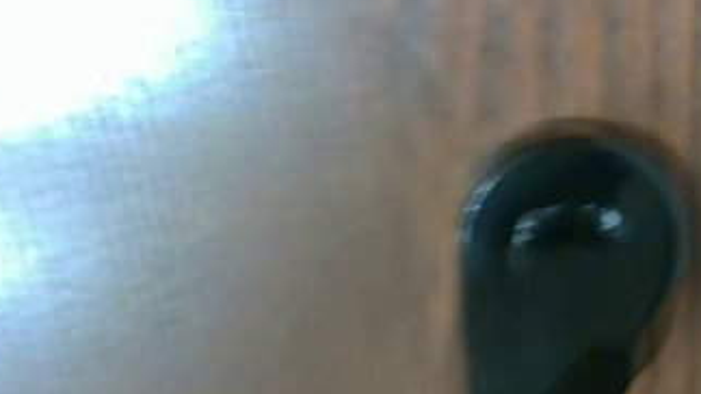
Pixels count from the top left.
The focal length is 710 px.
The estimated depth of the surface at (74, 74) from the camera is 15.0 cm.
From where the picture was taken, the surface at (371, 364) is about 16.4 cm away.
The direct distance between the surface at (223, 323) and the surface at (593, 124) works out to 9.3 cm.
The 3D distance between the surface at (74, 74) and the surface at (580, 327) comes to 11.9 cm.
